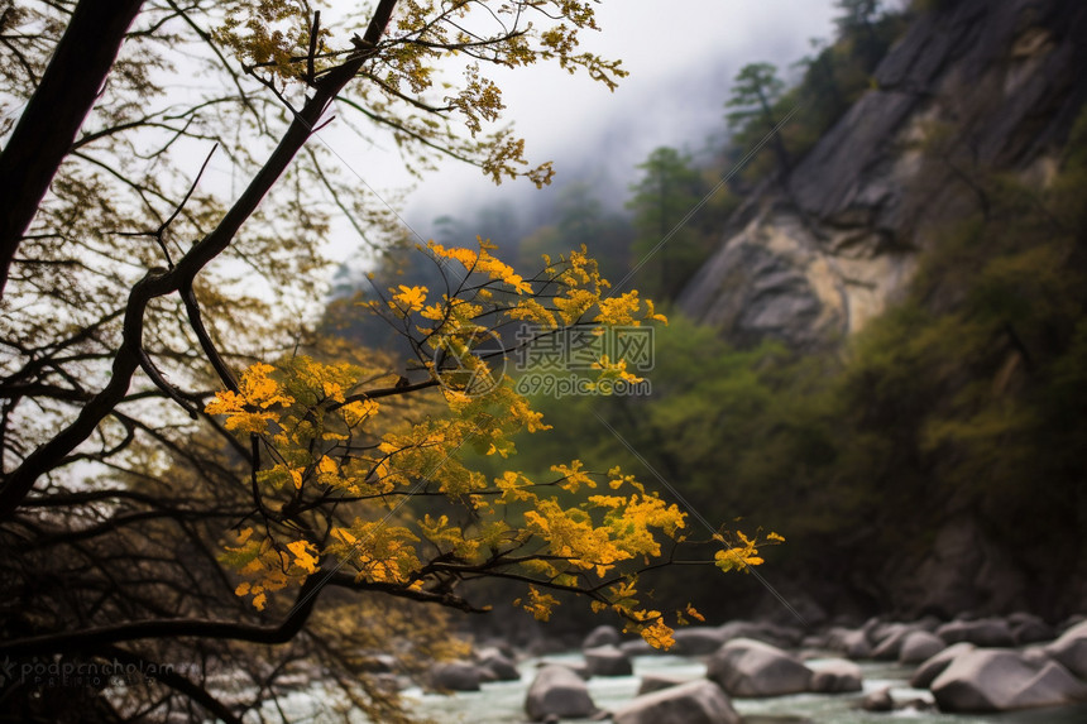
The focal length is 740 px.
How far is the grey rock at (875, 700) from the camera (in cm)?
850.0
